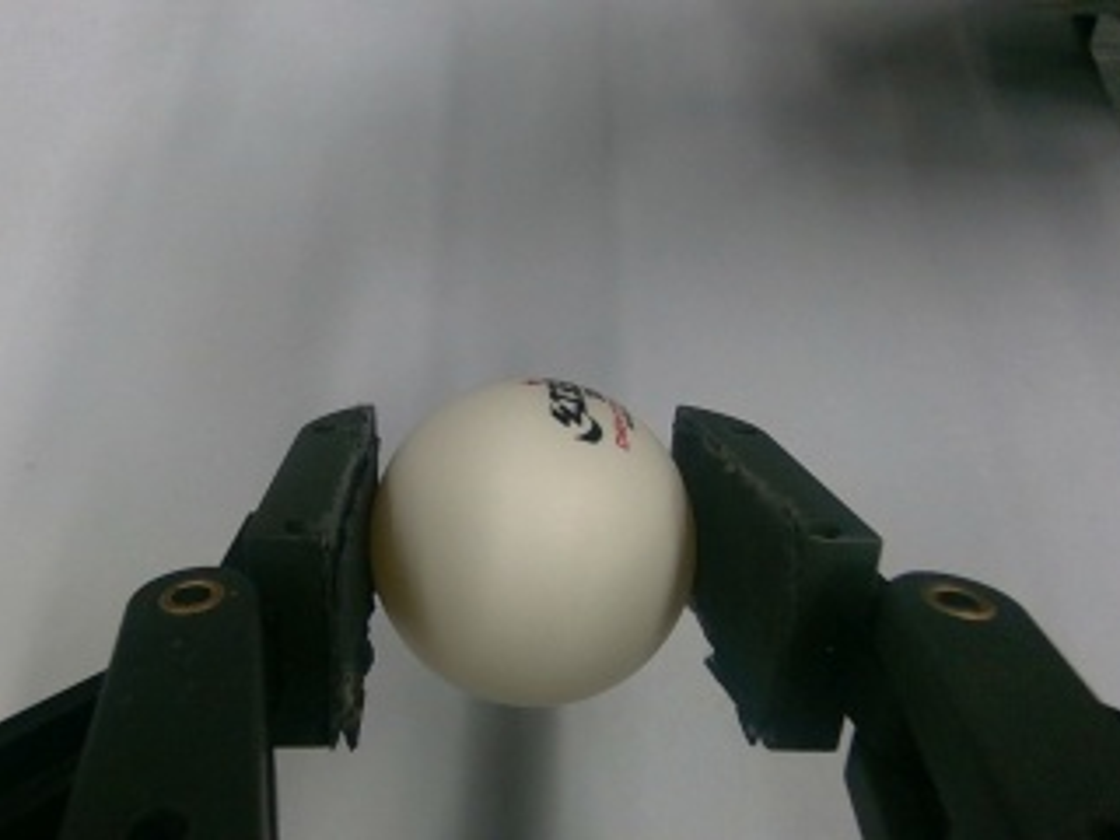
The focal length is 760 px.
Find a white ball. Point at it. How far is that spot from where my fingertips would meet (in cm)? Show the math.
Where the fingertips would meet: pixel (523, 470), depth ~ 11.4 cm
White ball: pixel (533, 533), depth ~ 6.8 cm
Forward = object depth - fingertip depth = 6.8 - 11.4 = -4.6 cm
Right of the fingertips ~ -0.3 cm
Down from the fingertips ~ 0.3 cm
Total distance = sqrt(forward**2 + right**2 + down**2) = sqrt((-4.6)**2 + (-0.3)**2 + 0.3**2) = 4.6 cm
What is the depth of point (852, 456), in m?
0.159
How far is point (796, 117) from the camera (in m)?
0.195
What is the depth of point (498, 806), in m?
0.135
